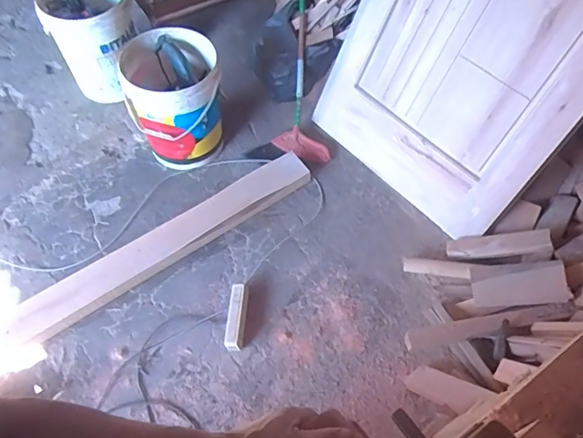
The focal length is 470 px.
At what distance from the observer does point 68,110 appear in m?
1.859

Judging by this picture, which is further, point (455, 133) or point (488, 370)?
point (455, 133)

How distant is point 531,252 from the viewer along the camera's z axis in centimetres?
141.9

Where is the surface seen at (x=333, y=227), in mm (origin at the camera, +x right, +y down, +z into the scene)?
(145, 33, 1621)

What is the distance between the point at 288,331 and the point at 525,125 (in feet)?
3.001

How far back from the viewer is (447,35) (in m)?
1.487

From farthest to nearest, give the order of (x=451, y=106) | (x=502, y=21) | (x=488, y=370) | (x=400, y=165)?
(x=400, y=165) > (x=451, y=106) > (x=502, y=21) > (x=488, y=370)

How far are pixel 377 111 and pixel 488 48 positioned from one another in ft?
1.358

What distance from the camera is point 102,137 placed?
179.3 centimetres

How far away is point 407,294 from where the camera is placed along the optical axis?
1478mm

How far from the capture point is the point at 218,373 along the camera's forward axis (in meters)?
1.332

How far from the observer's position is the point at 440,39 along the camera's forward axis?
59.11 inches

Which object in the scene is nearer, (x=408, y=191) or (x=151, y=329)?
(x=151, y=329)

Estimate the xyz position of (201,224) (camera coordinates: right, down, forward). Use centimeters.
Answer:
(-29.3, 2.2, 154.0)

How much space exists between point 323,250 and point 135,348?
26.12 inches

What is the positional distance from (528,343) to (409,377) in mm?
333

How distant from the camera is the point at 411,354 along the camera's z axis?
133.8cm

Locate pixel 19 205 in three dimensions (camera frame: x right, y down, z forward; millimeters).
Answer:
(-921, -40, 1614)

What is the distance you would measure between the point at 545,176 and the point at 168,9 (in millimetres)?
1498

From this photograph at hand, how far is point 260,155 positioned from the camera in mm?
1780

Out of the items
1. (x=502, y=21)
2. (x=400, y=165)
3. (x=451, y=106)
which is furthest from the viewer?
(x=400, y=165)

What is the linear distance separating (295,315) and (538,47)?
1.021 metres

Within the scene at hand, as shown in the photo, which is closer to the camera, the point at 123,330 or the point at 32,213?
the point at 123,330
